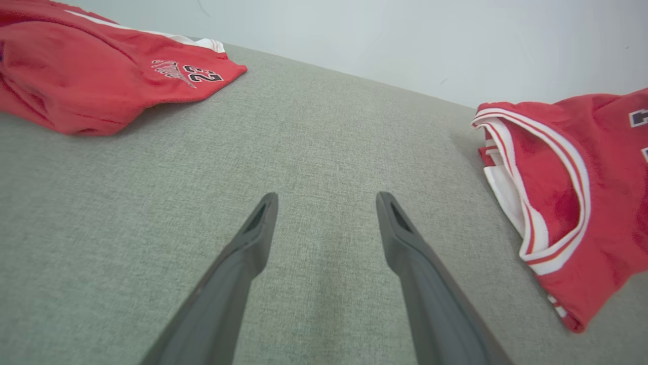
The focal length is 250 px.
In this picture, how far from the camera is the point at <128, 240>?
13.3 cm

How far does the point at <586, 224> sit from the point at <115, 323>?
29.9 cm

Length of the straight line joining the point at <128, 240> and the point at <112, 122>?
8.5 cm

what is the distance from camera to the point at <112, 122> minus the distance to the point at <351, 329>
3.5 cm

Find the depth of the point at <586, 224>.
17.2 cm

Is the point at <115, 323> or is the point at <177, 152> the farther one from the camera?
The point at <177, 152>

